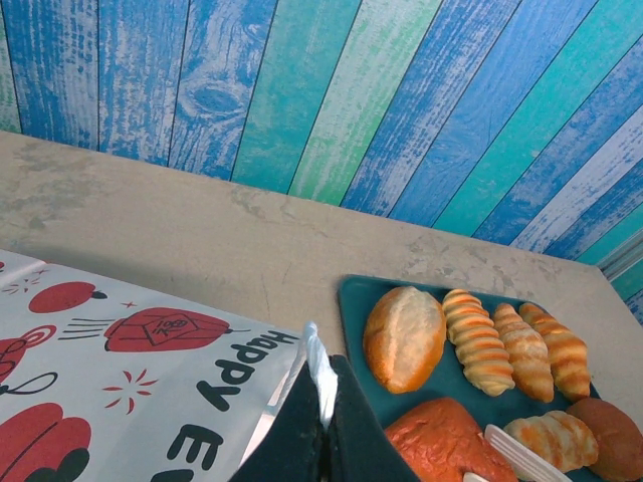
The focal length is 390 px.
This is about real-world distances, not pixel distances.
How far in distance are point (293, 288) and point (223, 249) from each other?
0.339 feet

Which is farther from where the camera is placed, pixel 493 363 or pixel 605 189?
pixel 605 189

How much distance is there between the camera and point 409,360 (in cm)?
42.6

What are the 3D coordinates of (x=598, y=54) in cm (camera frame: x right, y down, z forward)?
(38.3, -26.0, 54.1)

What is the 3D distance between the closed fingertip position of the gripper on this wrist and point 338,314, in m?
0.406

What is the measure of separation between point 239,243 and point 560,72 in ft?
1.678

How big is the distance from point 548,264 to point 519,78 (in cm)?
39.2

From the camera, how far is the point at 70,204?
466 mm

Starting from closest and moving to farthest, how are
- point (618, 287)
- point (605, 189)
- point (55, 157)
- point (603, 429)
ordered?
point (603, 429)
point (55, 157)
point (605, 189)
point (618, 287)

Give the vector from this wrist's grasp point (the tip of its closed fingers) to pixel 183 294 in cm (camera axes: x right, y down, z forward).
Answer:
(-15.7, 2.6, 34.2)

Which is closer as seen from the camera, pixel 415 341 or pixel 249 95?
pixel 415 341

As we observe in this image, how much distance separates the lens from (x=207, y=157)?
1.934 feet

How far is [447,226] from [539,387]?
0.333 meters

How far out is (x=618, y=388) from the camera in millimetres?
593

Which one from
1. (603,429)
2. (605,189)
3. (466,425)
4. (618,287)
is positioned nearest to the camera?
(466,425)

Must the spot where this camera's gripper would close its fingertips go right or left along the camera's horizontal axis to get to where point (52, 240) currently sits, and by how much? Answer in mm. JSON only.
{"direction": "left", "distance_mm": 296}

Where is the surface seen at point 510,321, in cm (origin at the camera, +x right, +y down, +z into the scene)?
(26.3, 11.3, 54.8)

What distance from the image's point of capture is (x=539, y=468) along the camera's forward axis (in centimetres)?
36.4

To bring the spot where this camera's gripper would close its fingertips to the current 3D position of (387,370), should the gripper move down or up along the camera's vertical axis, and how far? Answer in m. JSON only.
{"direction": "down", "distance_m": 0.108}

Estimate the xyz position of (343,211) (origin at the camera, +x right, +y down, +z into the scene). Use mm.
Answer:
(33, -50, 651)

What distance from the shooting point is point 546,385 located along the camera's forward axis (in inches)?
19.46

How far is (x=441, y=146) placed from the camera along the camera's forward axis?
2.041 ft

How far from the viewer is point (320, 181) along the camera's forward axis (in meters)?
0.644

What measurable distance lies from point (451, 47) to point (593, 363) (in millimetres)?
526

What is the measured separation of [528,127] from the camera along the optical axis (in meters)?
0.613

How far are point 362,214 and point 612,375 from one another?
47.0cm
